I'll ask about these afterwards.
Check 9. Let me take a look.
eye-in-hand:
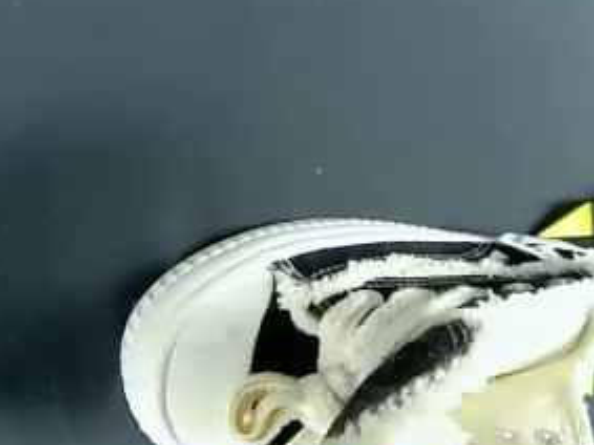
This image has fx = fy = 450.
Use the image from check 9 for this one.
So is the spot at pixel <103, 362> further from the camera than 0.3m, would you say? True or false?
False

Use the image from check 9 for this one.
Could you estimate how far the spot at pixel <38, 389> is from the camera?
About 0.163m

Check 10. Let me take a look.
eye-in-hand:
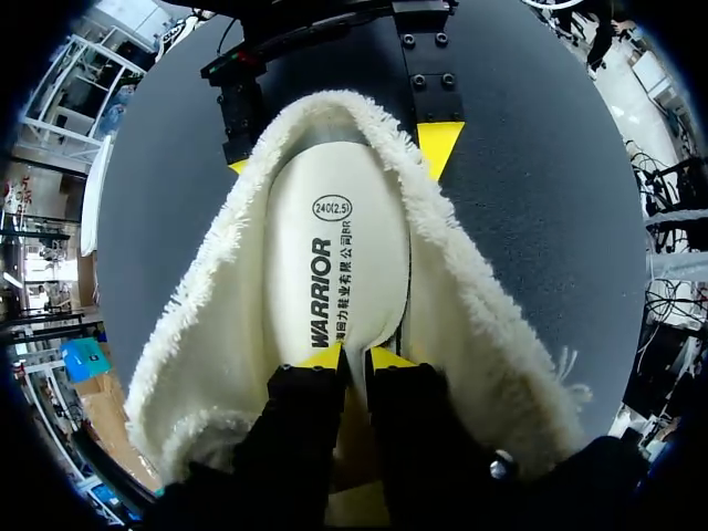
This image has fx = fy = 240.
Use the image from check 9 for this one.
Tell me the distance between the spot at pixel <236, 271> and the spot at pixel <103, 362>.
About 0.073m

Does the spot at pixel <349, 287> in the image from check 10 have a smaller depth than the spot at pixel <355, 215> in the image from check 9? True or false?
True

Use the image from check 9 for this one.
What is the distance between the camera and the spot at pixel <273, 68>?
About 0.200m

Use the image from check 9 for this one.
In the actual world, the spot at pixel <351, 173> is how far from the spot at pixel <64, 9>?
About 0.160m

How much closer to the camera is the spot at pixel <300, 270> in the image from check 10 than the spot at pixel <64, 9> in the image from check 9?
0.076m

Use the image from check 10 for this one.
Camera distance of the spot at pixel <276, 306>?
About 0.096m

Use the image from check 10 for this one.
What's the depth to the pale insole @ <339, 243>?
About 0.094m

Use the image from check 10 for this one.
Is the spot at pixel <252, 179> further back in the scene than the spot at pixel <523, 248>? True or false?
False

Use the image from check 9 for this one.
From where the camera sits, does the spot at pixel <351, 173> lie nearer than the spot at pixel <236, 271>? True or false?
False

